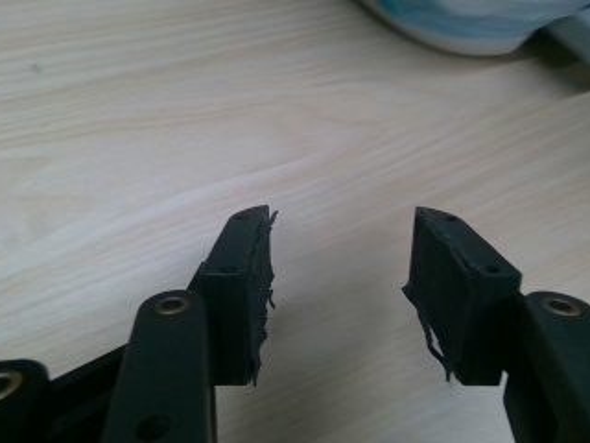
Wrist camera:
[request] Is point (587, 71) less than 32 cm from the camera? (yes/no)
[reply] Yes.
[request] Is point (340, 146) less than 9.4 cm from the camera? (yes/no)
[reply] No.
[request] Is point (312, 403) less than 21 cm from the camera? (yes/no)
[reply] Yes.
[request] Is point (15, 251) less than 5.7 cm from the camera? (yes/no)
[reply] No.
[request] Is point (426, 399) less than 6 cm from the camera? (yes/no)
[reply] No.
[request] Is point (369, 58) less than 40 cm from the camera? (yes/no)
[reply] Yes.
